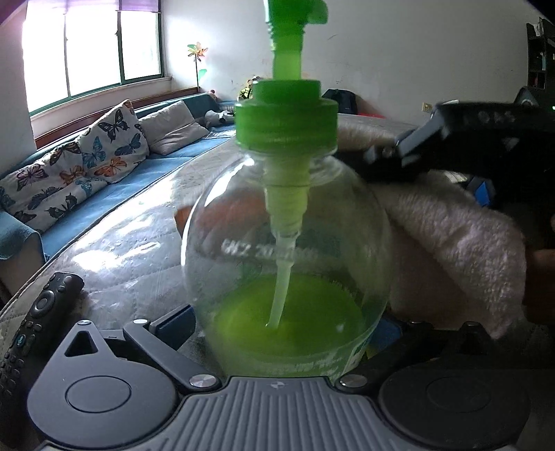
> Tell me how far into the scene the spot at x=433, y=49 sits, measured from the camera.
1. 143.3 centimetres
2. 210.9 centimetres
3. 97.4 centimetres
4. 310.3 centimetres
1
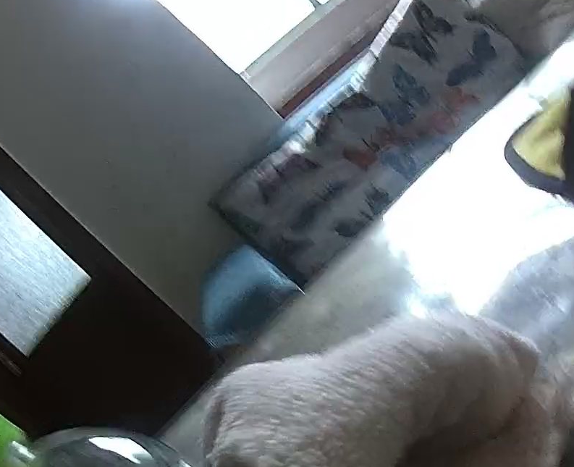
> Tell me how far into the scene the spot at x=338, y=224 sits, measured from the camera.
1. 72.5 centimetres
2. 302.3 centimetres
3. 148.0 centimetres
3
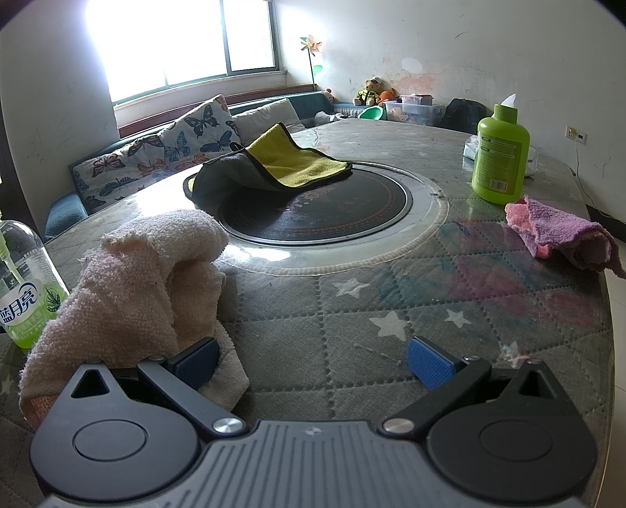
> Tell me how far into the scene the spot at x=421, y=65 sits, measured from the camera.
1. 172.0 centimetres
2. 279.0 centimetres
1
